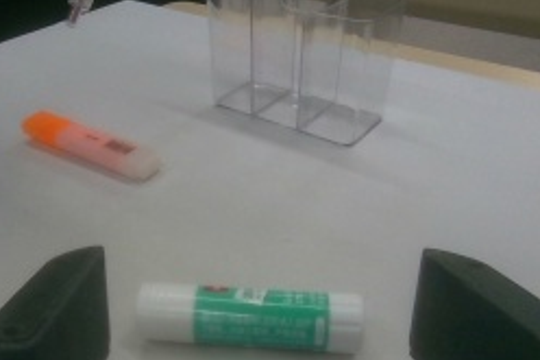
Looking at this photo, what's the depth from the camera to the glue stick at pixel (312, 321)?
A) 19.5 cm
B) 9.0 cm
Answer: A)
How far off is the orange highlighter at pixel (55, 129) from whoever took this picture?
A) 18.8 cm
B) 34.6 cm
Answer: B)
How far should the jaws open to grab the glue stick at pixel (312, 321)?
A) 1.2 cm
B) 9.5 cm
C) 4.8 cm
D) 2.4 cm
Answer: D)
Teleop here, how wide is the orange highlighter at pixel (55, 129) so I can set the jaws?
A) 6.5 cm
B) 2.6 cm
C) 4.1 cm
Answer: B)
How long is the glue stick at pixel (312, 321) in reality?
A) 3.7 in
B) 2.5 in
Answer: A)
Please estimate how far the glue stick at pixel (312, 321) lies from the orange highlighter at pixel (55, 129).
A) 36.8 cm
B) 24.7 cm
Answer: B)
